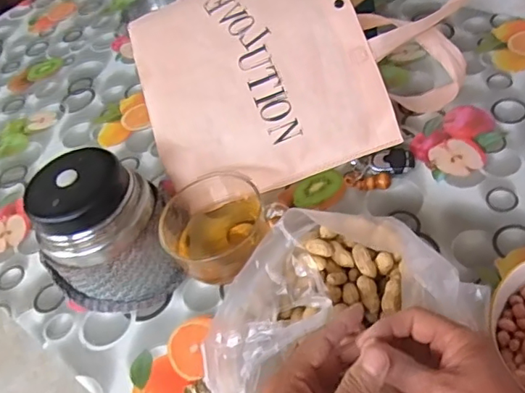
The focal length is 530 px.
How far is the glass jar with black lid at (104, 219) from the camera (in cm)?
53.9
